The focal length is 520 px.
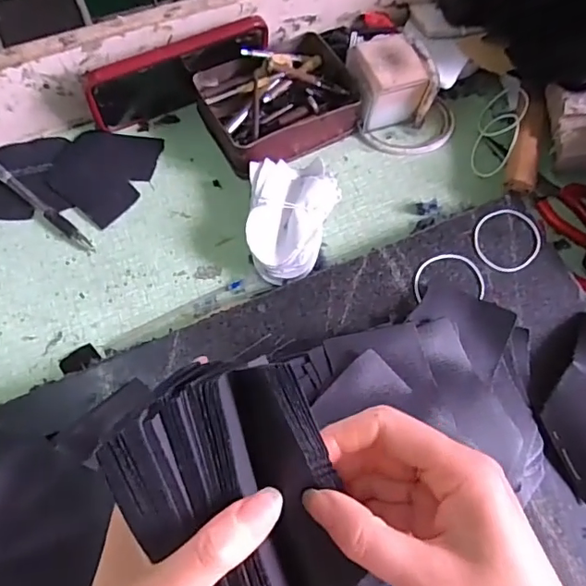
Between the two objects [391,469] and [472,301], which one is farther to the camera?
[472,301]

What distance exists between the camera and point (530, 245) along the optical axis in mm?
431

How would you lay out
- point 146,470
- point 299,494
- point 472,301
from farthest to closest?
point 472,301, point 299,494, point 146,470

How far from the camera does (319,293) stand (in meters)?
0.404

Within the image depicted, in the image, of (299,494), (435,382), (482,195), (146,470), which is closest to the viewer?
(146,470)

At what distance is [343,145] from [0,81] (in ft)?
0.956

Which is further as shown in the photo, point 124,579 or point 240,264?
point 240,264

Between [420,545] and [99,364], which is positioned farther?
[99,364]

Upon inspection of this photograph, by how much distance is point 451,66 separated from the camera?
0.491 meters

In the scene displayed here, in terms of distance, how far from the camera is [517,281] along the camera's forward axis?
0.419 meters

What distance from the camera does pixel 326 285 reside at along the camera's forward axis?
1.335ft

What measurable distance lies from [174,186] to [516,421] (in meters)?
0.337

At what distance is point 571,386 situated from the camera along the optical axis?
36.9 centimetres

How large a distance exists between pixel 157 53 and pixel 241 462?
0.343m

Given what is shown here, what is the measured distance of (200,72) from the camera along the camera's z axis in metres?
0.463

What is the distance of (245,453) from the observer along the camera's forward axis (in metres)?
0.229

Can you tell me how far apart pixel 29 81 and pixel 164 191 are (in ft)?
0.442

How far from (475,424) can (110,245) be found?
1.040 feet

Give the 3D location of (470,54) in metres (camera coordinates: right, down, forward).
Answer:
(0.171, -0.229, 0.502)

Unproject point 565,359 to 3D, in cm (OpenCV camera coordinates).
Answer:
(19.7, 4.8, 37.7)

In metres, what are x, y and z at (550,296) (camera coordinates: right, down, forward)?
(0.205, 0.003, 0.415)

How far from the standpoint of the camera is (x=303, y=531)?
0.231 metres

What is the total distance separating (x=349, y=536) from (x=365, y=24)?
1.544ft
